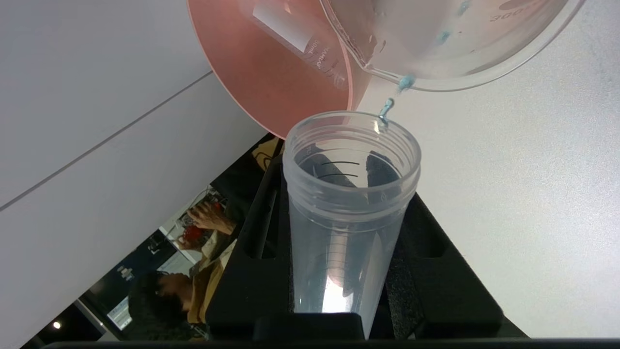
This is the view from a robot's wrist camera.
For this image, determine the depth of the spot at pixel (196, 52). In centimeters, please. Reply in plain English. -> It's about 36.7 cm away.
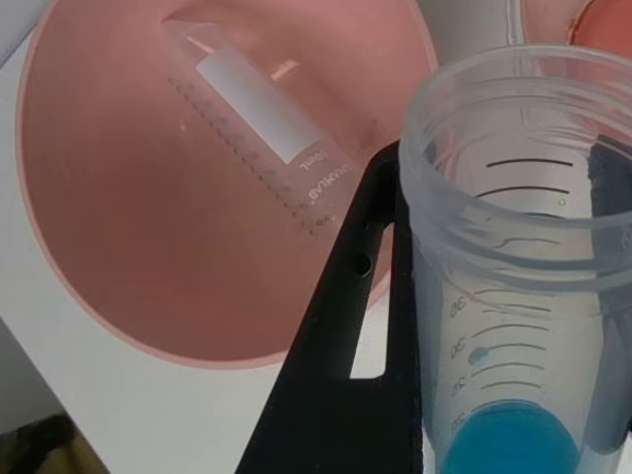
For this image, determine the depth of the spot at pixel (96, 281). In centimeters, please. Reply in plain English. -> It's about 25.6 cm away.
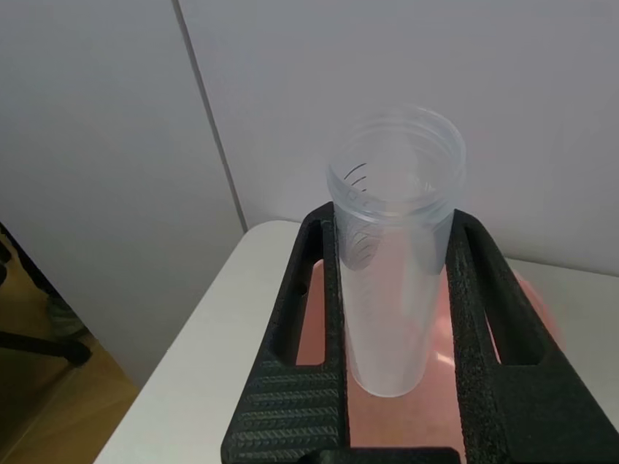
For this image, determine the depth of the spot at pixel (507, 36). In centimeters, please. Reply in plain English. -> It's about 25.1 cm away.
